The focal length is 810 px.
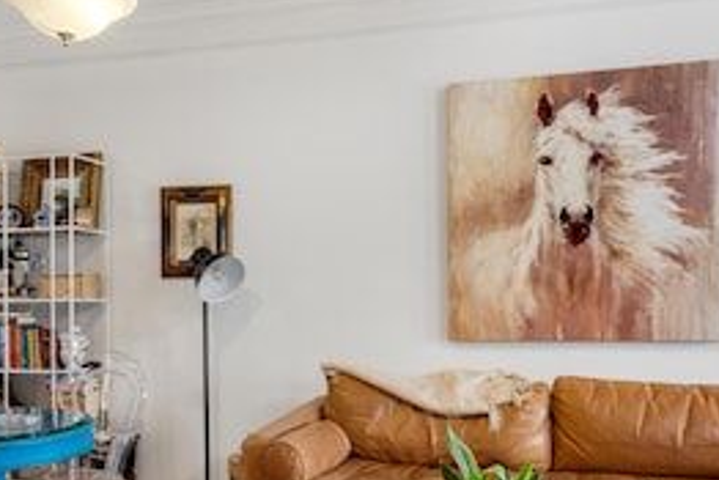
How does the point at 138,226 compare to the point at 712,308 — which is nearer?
the point at 712,308

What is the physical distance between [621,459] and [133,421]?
2105 millimetres

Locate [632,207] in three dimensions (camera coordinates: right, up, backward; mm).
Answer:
(1231, 137, -3795)

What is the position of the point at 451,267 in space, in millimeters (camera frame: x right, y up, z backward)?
(436, -144, -3966)

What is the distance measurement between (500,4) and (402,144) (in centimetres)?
80

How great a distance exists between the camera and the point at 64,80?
4588 millimetres

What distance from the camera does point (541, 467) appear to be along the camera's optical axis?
345cm

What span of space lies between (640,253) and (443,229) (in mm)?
910

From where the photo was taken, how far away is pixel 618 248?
12.5 ft

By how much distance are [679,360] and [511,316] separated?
76 cm

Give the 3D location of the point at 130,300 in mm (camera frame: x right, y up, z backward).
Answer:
(-1272, -341, -4395)

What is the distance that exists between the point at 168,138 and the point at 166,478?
6.07 ft

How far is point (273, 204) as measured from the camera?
13.9 ft

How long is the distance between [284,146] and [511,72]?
119 cm

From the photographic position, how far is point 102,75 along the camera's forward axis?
453 centimetres

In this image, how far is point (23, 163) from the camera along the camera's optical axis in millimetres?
4475

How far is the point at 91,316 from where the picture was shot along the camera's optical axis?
4.44m

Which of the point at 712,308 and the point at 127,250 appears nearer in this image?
the point at 712,308

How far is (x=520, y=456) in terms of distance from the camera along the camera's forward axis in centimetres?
343

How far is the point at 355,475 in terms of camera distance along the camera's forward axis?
3.25 m
